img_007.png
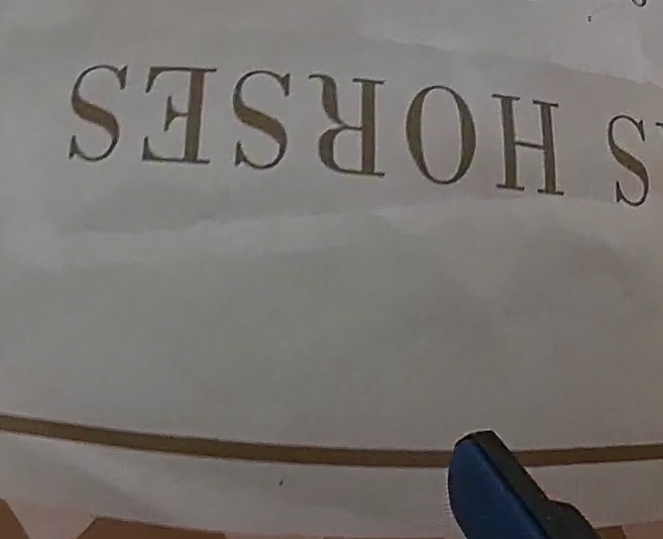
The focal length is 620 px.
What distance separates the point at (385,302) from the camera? Estimated at 16.6 centimetres.
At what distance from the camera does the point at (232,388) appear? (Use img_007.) It's 15.8 centimetres away.
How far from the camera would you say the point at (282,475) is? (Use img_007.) About 15.8 centimetres from the camera.
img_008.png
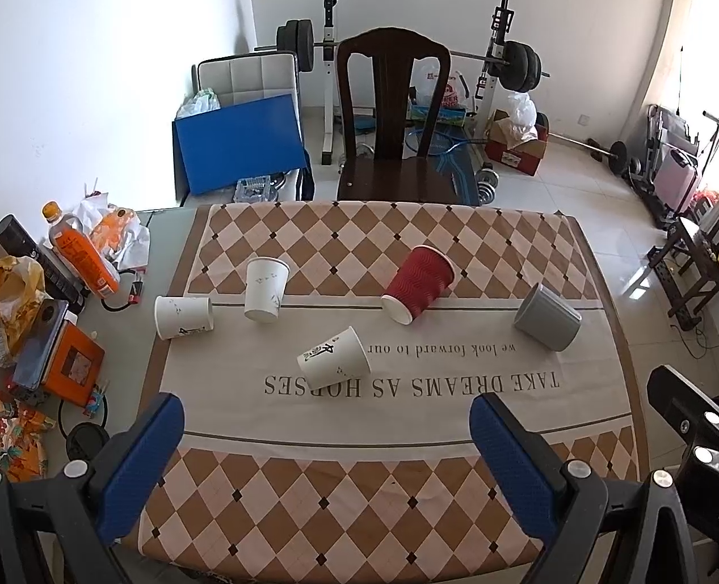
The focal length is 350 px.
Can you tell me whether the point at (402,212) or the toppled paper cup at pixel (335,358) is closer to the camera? The closer one is the toppled paper cup at pixel (335,358).
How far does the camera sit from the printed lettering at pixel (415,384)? Its depth is about 52.0 centimetres.
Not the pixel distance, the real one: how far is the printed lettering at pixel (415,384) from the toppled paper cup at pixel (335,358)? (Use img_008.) I get 13.9 centimetres.
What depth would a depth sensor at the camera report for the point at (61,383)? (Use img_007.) Depth: 15.2 centimetres.
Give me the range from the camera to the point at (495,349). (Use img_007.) The point at (495,349) sits about 16.9 centimetres away.
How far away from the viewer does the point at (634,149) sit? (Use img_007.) Its depth is about 18.2 centimetres.
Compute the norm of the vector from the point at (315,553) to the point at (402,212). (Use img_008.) The distance is about 64.4 centimetres.
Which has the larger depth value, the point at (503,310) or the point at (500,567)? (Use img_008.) That would be the point at (503,310).
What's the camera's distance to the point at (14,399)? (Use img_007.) Estimated at 15.0 centimetres.
